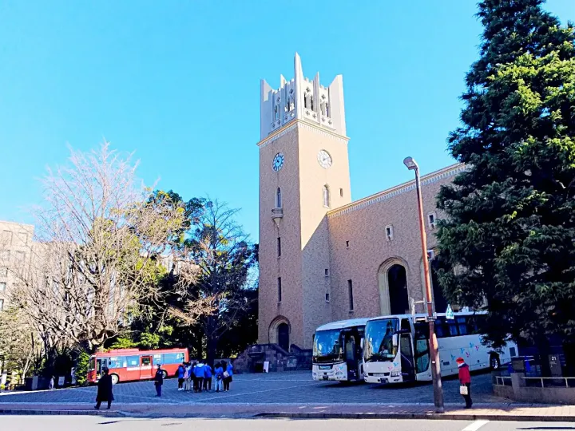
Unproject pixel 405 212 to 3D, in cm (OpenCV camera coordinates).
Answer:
(710, -17, 2866)

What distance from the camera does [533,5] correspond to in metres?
13.5

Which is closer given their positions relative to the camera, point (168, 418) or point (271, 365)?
point (168, 418)

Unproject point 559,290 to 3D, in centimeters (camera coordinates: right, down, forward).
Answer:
(579, 161, 992)

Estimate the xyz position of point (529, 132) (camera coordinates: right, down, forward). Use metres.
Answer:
(6.08, -2.10, 11.77)

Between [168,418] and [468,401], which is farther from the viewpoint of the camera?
[168,418]

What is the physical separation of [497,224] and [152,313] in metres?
26.4

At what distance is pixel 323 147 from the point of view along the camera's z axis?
35155mm

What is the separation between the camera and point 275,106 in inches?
1504

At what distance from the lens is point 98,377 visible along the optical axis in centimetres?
2649

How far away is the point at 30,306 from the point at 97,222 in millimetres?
5393

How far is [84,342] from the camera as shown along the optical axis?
2728cm

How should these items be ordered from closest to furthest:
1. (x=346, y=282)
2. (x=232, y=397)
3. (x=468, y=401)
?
(x=468, y=401) < (x=232, y=397) < (x=346, y=282)

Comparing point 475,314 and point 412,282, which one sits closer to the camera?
point 475,314

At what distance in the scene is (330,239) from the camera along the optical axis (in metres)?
33.5

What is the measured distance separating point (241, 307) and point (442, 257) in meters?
23.7

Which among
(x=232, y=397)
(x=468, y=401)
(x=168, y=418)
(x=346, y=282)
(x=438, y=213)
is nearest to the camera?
(x=468, y=401)

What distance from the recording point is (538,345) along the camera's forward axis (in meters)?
11.0

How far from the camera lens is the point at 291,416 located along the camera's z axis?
1109cm

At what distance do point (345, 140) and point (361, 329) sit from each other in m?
21.8

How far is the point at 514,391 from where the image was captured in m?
10.6

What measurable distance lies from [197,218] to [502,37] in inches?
1088

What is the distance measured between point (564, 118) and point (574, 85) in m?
0.84
